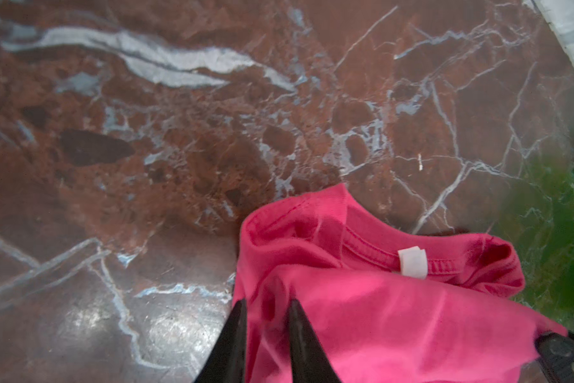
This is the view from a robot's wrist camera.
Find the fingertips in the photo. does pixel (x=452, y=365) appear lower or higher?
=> lower
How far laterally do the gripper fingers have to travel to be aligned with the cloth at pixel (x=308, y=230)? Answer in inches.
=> 1.0 inches right
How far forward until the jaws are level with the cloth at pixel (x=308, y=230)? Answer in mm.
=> 41 millimeters
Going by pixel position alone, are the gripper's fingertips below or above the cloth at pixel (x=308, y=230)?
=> below
